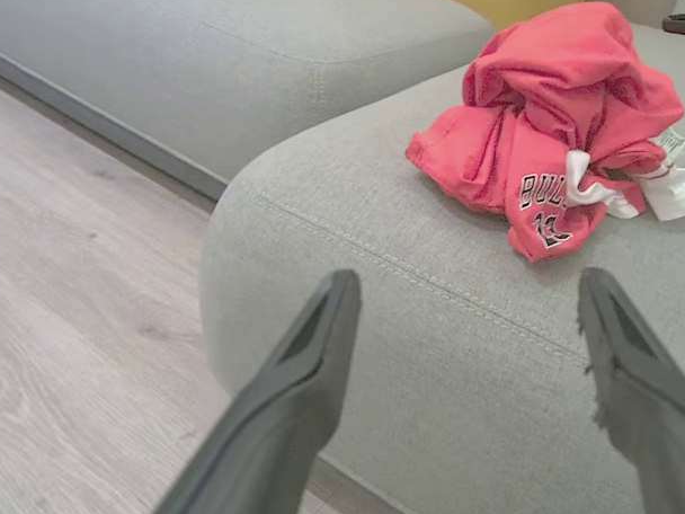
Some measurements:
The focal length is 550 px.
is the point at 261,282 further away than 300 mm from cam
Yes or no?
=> Yes
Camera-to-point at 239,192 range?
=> ~522 mm
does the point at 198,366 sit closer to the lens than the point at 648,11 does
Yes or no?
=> Yes
